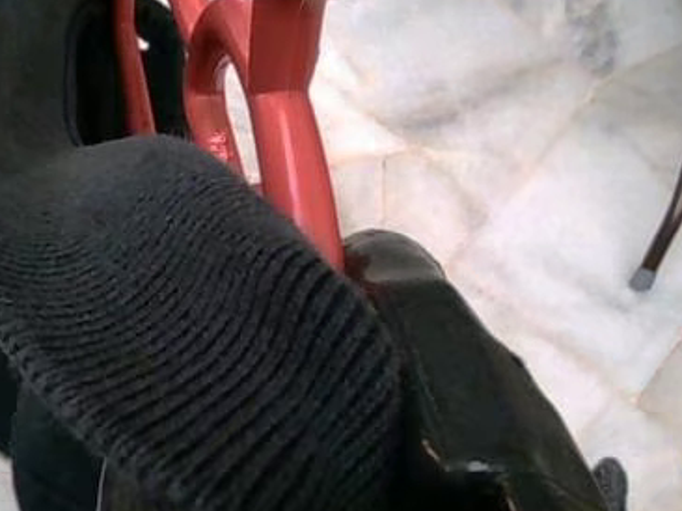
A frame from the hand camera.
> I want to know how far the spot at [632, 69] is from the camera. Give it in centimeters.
117 centimeters
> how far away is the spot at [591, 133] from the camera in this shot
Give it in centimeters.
111 centimeters
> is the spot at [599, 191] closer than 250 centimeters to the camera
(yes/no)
Yes
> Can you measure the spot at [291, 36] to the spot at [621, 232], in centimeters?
105 centimeters
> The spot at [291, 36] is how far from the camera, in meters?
0.07 meters
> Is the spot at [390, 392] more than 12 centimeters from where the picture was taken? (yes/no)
No
